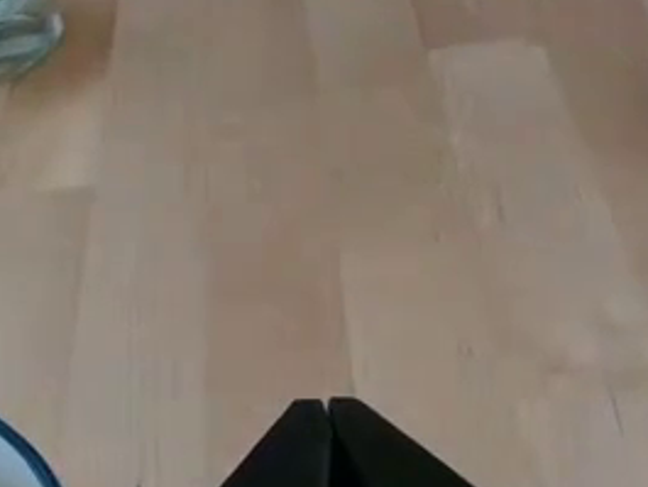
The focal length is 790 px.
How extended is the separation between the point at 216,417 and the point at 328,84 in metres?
0.16

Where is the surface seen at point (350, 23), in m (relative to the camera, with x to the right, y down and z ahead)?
(0.011, -0.098, 0.367)

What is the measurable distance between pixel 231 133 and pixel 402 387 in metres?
0.14

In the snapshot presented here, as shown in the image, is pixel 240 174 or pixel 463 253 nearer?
pixel 463 253

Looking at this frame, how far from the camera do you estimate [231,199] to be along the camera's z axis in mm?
300

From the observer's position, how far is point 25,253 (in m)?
0.29

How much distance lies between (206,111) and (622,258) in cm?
17.1

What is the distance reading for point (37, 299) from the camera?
27.4 cm

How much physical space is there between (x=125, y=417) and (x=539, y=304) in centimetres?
13.6

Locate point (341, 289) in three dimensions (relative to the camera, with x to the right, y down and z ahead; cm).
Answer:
(0.5, 1.6, 26.9)

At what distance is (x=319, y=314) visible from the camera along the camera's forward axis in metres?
0.26

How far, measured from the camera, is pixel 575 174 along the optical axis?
0.30 metres

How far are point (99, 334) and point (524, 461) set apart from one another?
141 millimetres

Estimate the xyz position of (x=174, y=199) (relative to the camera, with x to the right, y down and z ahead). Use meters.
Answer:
(-0.058, -0.017, 0.302)

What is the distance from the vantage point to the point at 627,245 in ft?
0.90

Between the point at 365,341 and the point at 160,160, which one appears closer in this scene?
the point at 365,341

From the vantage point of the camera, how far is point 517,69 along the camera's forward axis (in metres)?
0.34

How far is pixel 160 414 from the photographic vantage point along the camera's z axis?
24.1 cm

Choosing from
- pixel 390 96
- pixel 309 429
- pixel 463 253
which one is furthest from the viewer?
pixel 390 96

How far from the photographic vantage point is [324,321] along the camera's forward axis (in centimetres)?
26.1

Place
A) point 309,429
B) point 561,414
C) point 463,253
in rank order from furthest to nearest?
point 463,253, point 561,414, point 309,429

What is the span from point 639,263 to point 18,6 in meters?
0.28

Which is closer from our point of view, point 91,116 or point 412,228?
point 412,228
